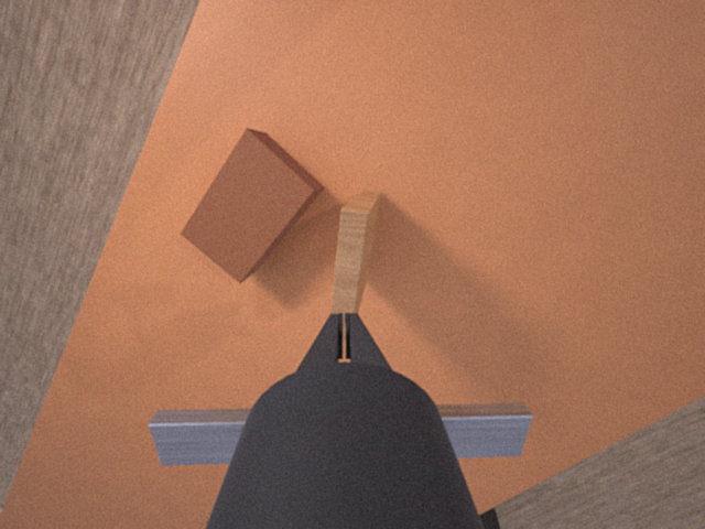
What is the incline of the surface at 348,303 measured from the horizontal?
~1°
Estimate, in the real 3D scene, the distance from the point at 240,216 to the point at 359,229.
~180 millimeters
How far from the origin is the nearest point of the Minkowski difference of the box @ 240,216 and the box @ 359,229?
~47 millimeters
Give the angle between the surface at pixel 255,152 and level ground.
~0°
